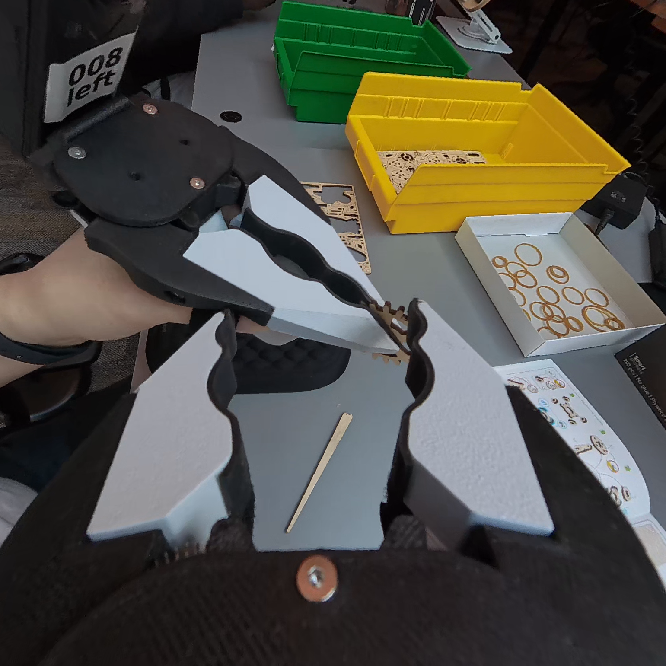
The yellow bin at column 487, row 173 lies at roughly 38.9 centimetres from the camera.
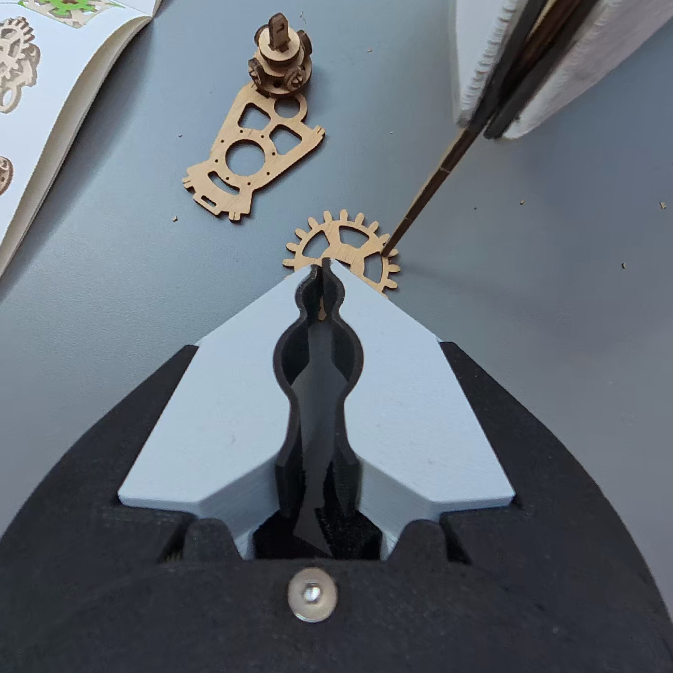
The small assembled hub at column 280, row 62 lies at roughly 14.4 centimetres from the camera.
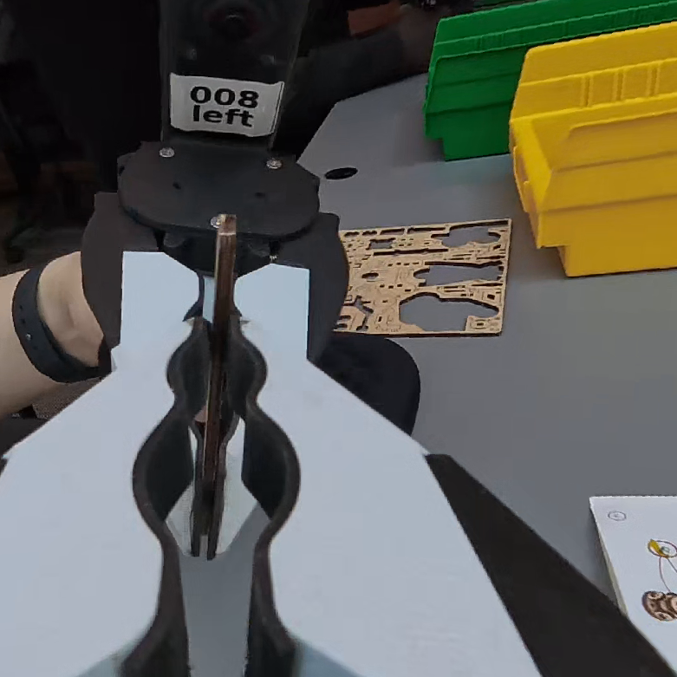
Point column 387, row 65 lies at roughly 107.4 centimetres from the camera.
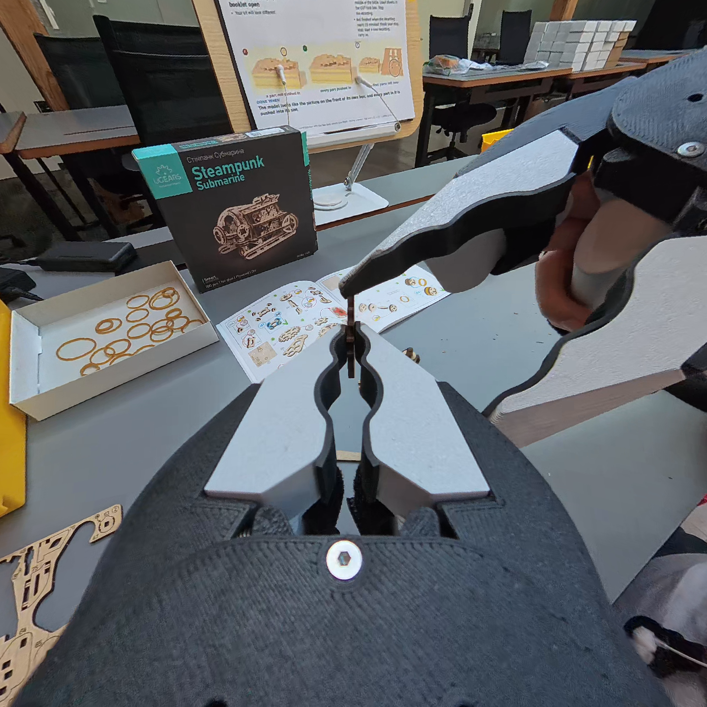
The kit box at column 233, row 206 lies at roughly 38.1 centimetres from the camera.
